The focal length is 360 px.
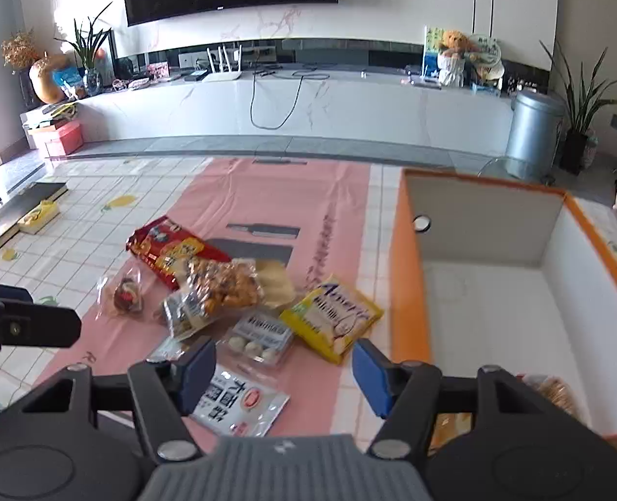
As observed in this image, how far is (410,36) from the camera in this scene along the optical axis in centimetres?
163.9

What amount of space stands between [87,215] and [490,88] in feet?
6.18

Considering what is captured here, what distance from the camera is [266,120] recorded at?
5.954 ft

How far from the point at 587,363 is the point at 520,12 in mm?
1970

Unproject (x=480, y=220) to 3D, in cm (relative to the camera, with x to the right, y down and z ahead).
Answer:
(20.6, -3.6, 40.0)

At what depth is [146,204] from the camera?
56.1 cm

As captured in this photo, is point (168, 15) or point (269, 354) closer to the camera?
point (269, 354)

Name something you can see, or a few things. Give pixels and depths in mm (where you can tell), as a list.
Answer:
- white carrot-print packet [237, 398]: 292 mm
- orange box [408, 282]
- snack [554, 394]
- yellow packet [332, 316]: 346 mm
- metal bin [534, 133]: 1388 mm
- red biscuit pack [174, 248]: 427 mm

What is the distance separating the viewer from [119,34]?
180.5 cm

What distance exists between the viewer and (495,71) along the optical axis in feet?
5.15

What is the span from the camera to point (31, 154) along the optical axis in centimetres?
207.1

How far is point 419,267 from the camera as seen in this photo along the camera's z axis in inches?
9.95

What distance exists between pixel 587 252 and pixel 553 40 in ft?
6.37

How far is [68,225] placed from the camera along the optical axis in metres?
0.53

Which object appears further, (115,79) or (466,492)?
(115,79)

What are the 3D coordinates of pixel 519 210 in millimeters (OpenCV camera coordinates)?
(254, -49, 383)

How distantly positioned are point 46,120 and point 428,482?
250.9 cm

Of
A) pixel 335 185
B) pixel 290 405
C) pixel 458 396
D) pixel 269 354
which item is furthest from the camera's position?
pixel 335 185
